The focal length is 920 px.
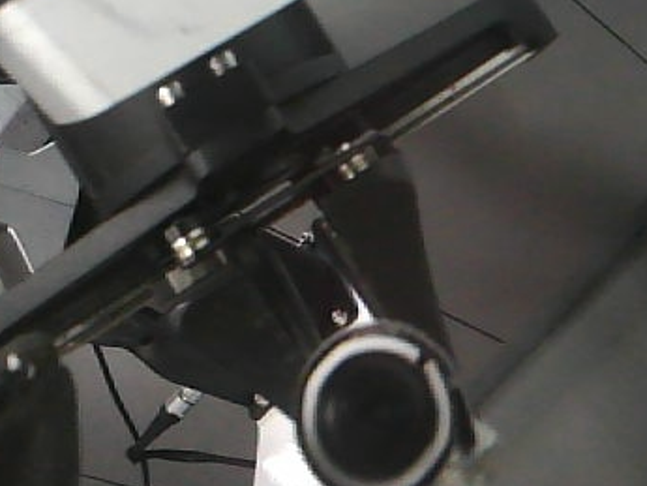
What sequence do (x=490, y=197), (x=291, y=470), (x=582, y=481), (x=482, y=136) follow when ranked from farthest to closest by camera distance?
(x=582, y=481)
(x=490, y=197)
(x=482, y=136)
(x=291, y=470)

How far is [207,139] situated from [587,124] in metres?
0.981

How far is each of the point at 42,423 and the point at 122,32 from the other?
6.2 centimetres

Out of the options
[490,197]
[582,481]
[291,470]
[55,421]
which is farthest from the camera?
[582,481]

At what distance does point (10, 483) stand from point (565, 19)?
3.159 ft

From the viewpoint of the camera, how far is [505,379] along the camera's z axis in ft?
4.572

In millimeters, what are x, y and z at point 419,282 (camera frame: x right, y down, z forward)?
(22, 9, 213)

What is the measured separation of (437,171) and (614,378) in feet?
1.346

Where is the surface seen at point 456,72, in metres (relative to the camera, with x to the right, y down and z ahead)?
(0.033, -0.042, 0.223)

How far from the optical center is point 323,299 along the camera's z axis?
21.4cm

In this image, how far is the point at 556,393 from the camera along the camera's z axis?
51.98 inches

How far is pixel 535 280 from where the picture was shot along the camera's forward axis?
1265 millimetres

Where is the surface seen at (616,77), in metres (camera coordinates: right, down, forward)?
(0.343, -0.192, 1.059)

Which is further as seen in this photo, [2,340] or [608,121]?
[608,121]

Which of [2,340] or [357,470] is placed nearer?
[357,470]

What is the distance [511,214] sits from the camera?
1171 mm

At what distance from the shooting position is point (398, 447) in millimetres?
114

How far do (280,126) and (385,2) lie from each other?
75.1 centimetres

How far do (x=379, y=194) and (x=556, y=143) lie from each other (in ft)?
3.084

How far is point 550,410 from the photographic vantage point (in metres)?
1.319

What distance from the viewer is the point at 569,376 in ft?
4.309

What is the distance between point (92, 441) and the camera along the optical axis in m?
1.086
